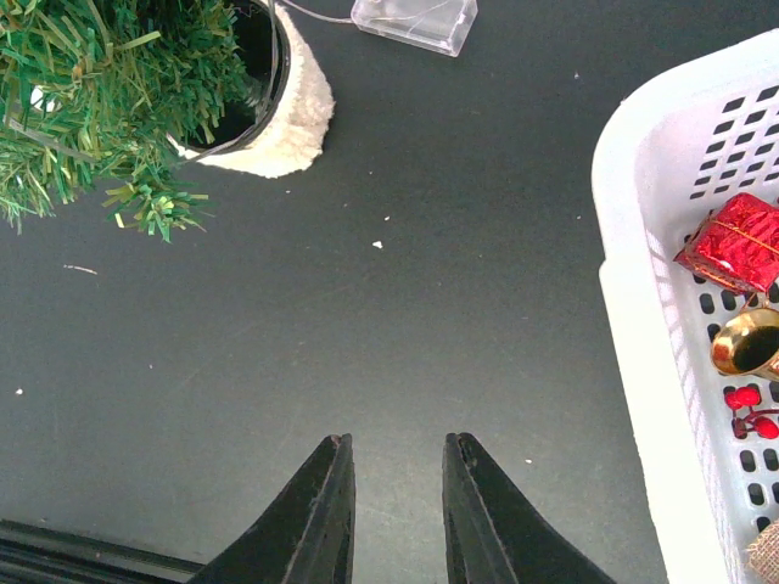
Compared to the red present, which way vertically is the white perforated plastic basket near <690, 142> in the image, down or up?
up
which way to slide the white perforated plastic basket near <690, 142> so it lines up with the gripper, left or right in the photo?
left
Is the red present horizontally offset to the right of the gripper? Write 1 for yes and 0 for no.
1
